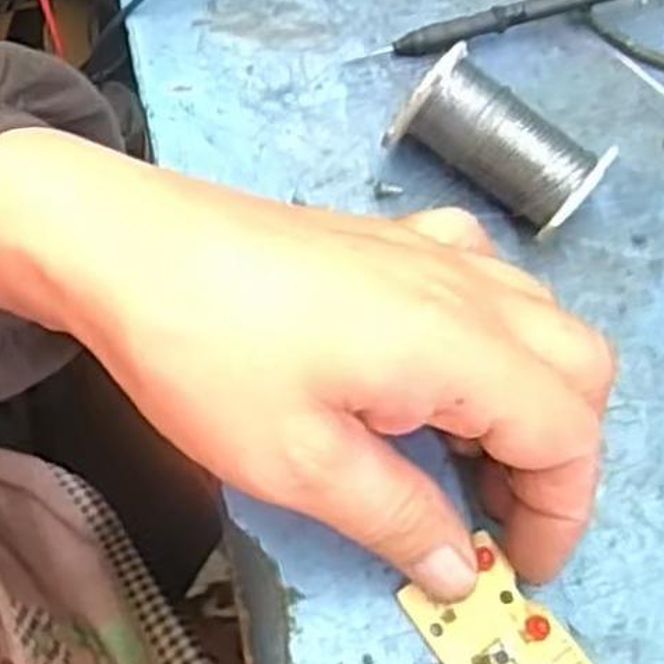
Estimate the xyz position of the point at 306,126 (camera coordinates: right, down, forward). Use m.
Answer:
(-0.009, -0.074, 0.352)

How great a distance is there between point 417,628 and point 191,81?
198 millimetres

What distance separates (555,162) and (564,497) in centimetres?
10.8

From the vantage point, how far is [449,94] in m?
0.322

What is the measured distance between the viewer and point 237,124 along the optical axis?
350mm

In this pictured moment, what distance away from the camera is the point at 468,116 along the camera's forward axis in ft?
1.056

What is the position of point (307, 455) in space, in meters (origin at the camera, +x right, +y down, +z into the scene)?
(-0.006, 0.028, 0.240)

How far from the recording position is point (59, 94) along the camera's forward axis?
280mm

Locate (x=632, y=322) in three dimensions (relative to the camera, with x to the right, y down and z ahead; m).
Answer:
(0.093, -0.004, 0.330)

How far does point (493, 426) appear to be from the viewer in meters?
0.247

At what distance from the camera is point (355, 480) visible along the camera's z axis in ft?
0.814

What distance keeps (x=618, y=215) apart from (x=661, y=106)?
0.171 feet

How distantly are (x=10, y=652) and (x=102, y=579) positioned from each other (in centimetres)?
8.6

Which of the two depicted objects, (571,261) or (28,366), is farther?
(571,261)

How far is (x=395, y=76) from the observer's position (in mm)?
364

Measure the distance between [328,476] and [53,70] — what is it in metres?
0.139

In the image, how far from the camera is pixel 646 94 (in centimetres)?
36.9

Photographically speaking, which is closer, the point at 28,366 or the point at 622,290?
the point at 28,366

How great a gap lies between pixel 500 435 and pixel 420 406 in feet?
0.070

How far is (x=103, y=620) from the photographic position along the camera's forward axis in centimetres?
39.4
